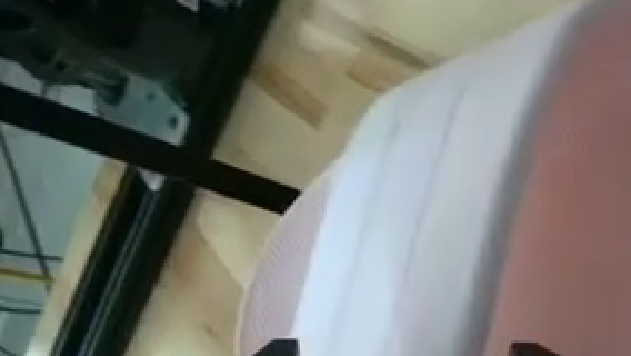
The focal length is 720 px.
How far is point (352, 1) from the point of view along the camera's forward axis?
35.8cm

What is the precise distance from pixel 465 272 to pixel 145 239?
36.4 cm

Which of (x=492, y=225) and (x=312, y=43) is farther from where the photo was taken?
(x=312, y=43)

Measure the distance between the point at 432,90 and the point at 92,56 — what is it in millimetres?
293

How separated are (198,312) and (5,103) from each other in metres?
0.168

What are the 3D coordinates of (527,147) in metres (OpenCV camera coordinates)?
(0.031, -0.004, 0.105)

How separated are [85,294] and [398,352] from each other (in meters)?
0.420

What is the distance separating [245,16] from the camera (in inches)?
16.36

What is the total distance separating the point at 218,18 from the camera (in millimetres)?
418

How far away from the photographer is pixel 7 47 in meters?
0.375

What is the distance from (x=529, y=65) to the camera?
0.110 metres

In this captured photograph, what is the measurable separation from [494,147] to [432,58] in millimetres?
194

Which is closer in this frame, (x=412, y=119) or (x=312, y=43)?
(x=412, y=119)

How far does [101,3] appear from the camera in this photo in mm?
376

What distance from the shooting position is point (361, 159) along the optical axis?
144 mm

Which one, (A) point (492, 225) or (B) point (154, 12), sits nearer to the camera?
(A) point (492, 225)

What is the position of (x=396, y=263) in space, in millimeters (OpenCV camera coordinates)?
(14, 14, 120)

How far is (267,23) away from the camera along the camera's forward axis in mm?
422

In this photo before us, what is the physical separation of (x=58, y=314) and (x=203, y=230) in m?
0.229

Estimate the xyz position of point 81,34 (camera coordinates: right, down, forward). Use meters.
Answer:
(-0.117, -0.071, 0.370)

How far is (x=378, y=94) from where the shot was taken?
317mm
